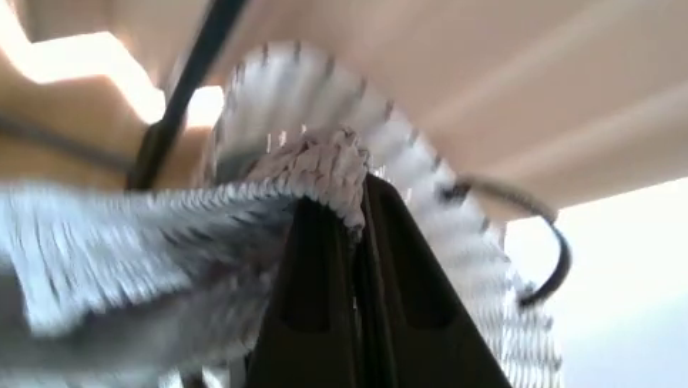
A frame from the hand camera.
Operator: What's the spatial distance between the point at (x=4, y=116) and the point at (x=146, y=82) (inches)?
Robot: 8.5 inches
Operator: between the point at (x=146, y=82) and the point at (x=321, y=37) which is further from camera
Robot: the point at (x=146, y=82)
Operator: Would the point at (x=4, y=116) be more than 56 inches from the camera in this shot?
Robot: no
Operator: Quick one: depth of the point at (x=423, y=180) (inches)?
Robot: 20.1 inches
Operator: Camera distance of the point at (x=395, y=23) (inches)?
Robot: 25.5 inches
Operator: How far is the point at (x=146, y=79) from where the picture was taken (inches)?
Robot: 30.4 inches
Operator: Could you estimate how far the point at (x=30, y=22) is from the camera (inches)?
Robot: 26.1 inches
Operator: Could you work out the distance between the point at (x=395, y=23) and the point at (x=30, y=22) (inches)?
Robot: 21.2 inches
